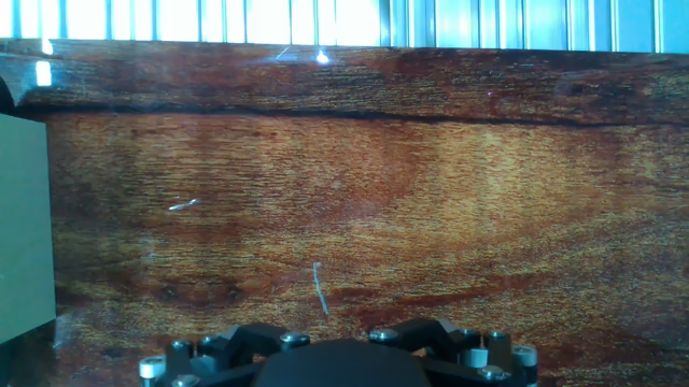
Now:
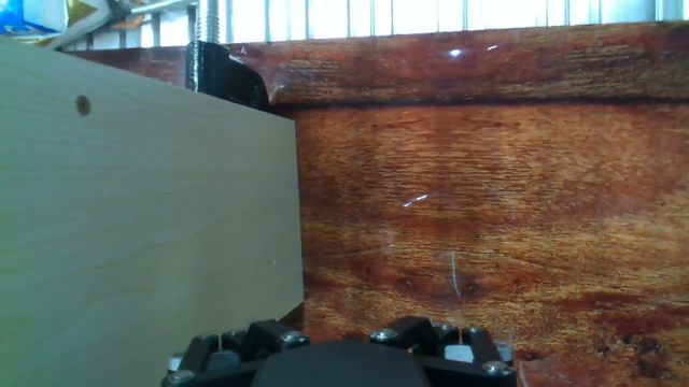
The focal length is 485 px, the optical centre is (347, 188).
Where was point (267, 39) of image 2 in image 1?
[15, 35]
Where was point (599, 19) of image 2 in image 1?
[342, 42]
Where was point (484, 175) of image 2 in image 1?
[245, 182]
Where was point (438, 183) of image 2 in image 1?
[200, 190]
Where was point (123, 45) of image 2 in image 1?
out of view
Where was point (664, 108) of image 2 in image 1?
[395, 123]
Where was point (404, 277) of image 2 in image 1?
[165, 287]
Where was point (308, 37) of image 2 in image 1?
[62, 36]
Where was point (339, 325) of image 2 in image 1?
[96, 341]
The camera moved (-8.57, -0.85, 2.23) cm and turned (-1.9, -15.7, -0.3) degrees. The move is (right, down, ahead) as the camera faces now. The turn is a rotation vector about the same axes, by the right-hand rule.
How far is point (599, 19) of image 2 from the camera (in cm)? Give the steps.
Same point in image 1: (342, 42)
Lens distortion: small
Corrected for the turn = (342, 42) rotated by (1.9, 15.7, 0.3) degrees = (480, 19)
Disparity in x = 480 - 599 = -119 px
Pixels from centre = 480 - 347 = 133 px
Depth = (focal length × move right - pixels from centre × move ahead) / disparity = (485 × (-8.57) - 133 × 2.23) / (-119) = (-4156.45 - 296.59) / (-119) = -4453.04 / (-119) = 37.4 cm
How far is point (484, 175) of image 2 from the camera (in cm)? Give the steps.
Same point in image 1: (245, 182)
Lens distortion: small
Corrected for the turn = (245, 182) rotated by (1.9, 15.7, 0.3) degrees = (379, 166)
Disparity in x = 379 - 484 = -105 px
Pixels from centre = 379 - 347 = 32 px
Depth = (focal length × move right - pixels from centre × move ahead) / disparity = (485 × (-8.57) - 32 × 2.23) / (-105) = (-4156.45 - 71.36) / (-105) = -4227.81 / (-105) = 40.3 cm
